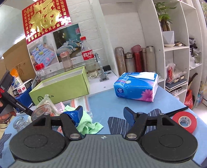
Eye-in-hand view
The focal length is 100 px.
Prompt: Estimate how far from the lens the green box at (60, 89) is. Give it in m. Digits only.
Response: 0.363

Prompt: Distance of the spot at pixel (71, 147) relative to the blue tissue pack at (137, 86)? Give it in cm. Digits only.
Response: 25.9

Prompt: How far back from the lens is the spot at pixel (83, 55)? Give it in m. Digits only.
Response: 0.492

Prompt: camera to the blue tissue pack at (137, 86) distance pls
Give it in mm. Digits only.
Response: 274

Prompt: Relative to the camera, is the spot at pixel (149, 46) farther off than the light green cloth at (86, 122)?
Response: yes

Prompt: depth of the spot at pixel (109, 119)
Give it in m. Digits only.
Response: 0.259

